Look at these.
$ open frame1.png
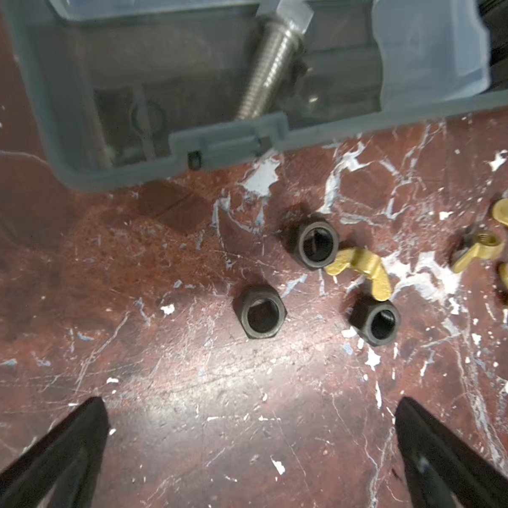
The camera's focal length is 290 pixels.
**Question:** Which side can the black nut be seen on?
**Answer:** Right.

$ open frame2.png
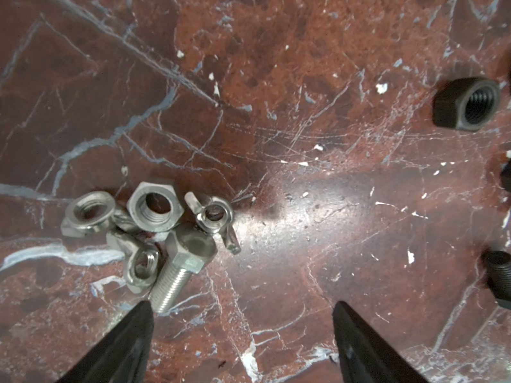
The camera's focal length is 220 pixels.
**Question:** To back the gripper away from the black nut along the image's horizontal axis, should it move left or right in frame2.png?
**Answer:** Left.

